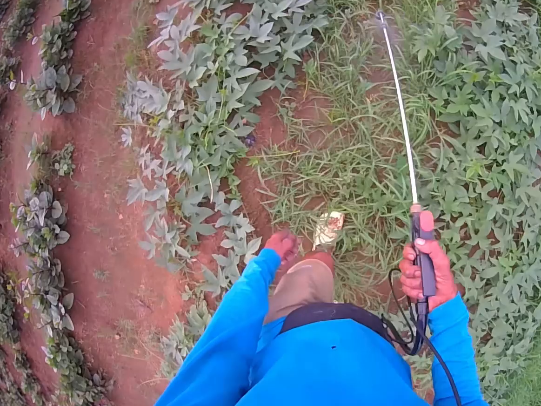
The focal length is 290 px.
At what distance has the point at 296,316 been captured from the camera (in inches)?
22.53

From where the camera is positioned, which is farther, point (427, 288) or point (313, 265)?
point (313, 265)

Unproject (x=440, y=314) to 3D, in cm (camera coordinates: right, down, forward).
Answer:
(26.3, 17.8, 36.9)

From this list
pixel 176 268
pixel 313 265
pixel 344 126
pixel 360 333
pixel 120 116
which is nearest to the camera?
pixel 360 333

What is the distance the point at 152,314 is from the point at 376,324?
146.1 cm

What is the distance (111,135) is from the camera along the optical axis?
58.41 inches

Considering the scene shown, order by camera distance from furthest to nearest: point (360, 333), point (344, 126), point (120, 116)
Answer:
point (120, 116) → point (344, 126) → point (360, 333)

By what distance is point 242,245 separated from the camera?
1.16 m

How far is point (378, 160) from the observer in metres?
1.10

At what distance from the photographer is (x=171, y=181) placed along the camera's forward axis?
1371 millimetres

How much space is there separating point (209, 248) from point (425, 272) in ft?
3.49

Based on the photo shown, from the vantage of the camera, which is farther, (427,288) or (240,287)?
(240,287)

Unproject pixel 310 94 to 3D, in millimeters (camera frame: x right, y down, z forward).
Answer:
(168, -500, 1243)

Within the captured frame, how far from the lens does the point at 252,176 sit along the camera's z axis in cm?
126.1

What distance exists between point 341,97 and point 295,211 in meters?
0.54

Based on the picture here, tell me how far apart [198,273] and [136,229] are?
1.739ft

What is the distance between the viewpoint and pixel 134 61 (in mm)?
1431

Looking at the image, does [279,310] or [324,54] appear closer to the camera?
[279,310]

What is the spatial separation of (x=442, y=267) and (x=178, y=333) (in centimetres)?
115.8

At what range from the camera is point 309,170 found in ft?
3.90

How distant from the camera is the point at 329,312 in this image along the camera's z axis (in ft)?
1.73

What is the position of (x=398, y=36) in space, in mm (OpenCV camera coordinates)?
(474, -691, 929)

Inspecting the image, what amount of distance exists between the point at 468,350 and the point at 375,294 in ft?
2.71
